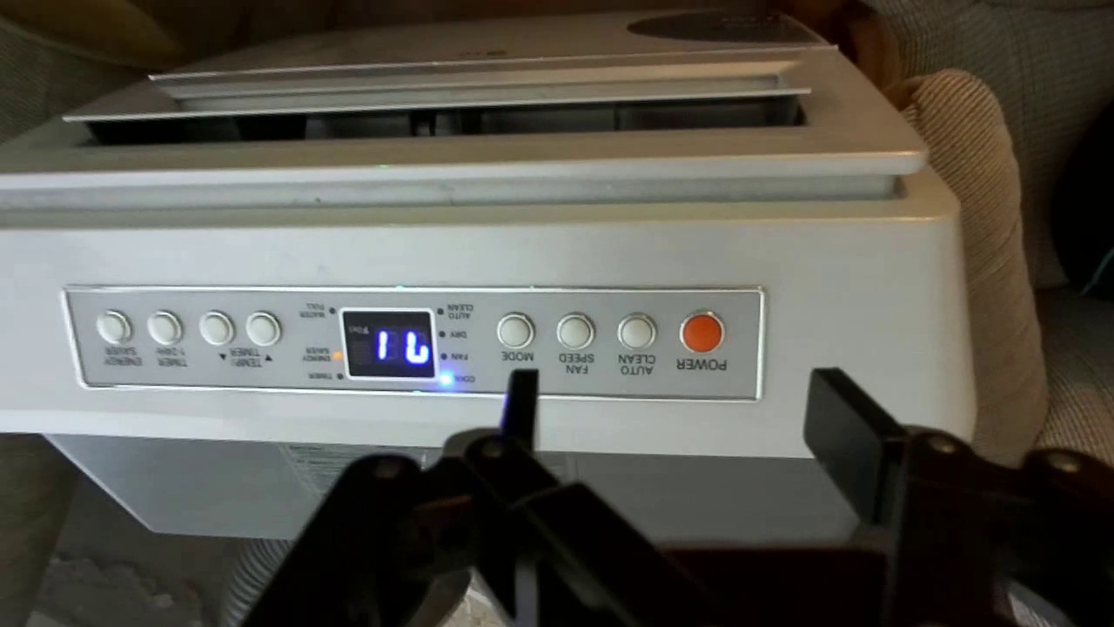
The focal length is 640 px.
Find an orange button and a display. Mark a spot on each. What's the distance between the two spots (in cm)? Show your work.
Orange button: pixel (701, 329), depth ≈ 26.1 cm
Display: pixel (388, 333), depth ≈ 28.0 cm
Gap in the image plane ≈ 13.3 cm
Depth gap = 28.0 - 26.1 = 1.9 cm
Distance = sqrt(gap in the image plane^2 + depth gap^2) = sqrt(13.3^2 + 1.9^2) = 13.4 cm
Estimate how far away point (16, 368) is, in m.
0.309
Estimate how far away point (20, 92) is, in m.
0.406
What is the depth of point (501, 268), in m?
0.266
